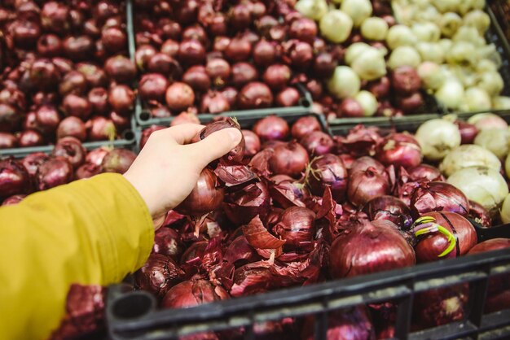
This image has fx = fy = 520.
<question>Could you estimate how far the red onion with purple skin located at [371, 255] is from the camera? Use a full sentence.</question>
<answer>The camera is separated from the red onion with purple skin located at [371, 255] by 47.3 cm.</answer>
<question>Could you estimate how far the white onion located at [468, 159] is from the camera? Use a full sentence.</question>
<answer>The camera is separated from the white onion located at [468, 159] by 84.4 cm.</answer>
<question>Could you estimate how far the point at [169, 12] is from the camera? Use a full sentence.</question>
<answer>The camera is separated from the point at [169, 12] by 118.7 cm.</answer>
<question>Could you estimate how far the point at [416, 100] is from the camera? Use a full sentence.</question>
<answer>The camera is separated from the point at [416, 100] by 119.6 cm.</answer>
